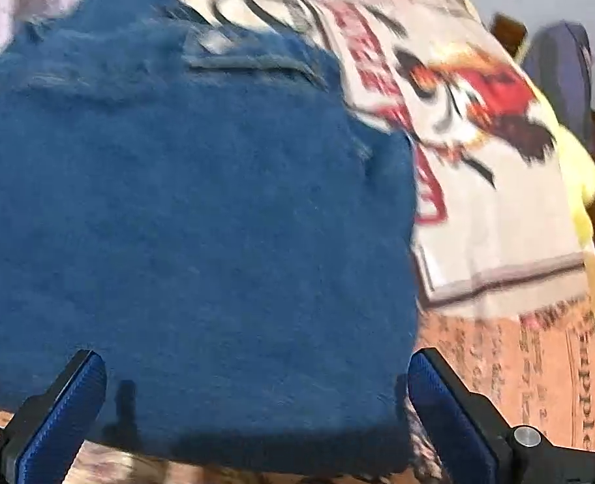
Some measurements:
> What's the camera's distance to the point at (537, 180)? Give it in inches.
10.7 in.
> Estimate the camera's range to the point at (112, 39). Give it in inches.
8.3 in.
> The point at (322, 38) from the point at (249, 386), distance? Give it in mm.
250 mm.
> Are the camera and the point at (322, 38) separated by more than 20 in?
Nope.
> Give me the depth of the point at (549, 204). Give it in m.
0.262 m.
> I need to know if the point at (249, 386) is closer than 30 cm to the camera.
Yep.
